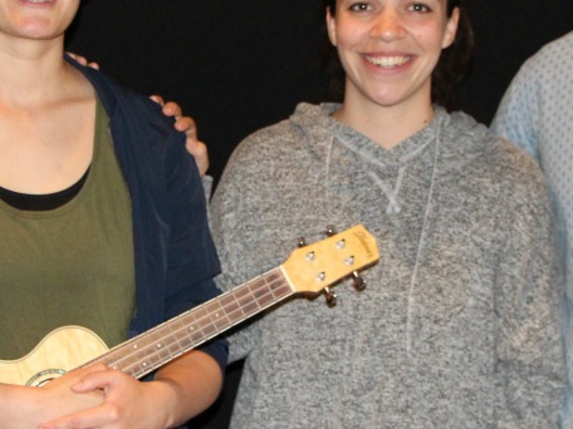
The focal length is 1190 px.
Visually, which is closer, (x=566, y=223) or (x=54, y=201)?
(x=54, y=201)

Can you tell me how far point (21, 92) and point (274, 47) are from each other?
1035 millimetres

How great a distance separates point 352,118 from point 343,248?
0.33 m

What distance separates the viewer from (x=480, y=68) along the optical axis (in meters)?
3.12

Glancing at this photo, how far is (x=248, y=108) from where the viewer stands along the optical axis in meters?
3.07

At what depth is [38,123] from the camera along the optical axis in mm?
2143

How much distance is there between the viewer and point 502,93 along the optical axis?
3157mm

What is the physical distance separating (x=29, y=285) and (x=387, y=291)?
632mm

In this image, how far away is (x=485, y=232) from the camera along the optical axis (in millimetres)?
2161

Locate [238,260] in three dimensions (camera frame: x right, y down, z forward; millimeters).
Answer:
(-92, 87, 2245)

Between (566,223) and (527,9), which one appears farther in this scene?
(527,9)

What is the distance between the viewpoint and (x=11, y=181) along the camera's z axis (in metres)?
2.06

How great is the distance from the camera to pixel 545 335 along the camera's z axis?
214 cm

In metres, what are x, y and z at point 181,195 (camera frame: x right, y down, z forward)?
(-0.20, -0.04, 2.21)

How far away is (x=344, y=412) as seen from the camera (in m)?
2.10

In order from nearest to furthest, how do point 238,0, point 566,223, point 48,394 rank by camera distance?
point 48,394, point 566,223, point 238,0

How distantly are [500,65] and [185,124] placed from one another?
1.09m

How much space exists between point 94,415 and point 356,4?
89 centimetres

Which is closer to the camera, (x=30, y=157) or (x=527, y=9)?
(x=30, y=157)

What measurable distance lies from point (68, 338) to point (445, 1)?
36.5 inches

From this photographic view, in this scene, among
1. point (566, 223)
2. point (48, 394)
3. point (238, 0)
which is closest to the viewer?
point (48, 394)

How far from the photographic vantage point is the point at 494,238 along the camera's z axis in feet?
7.10

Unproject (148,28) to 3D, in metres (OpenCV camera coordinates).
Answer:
(-0.35, -0.48, 3.02)
